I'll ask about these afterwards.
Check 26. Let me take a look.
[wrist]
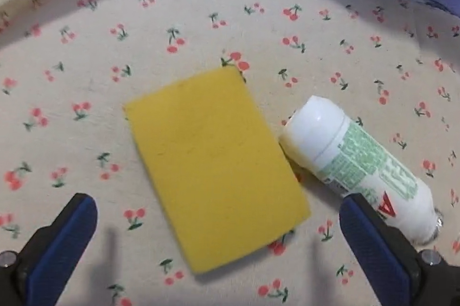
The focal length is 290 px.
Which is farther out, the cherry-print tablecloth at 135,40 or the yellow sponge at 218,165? the cherry-print tablecloth
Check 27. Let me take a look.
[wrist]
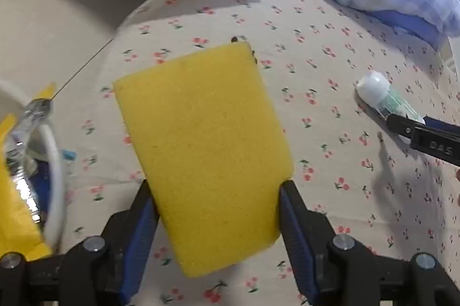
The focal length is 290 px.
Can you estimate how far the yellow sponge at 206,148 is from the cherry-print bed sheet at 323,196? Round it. 17 centimetres
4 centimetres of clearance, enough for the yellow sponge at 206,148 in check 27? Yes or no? no
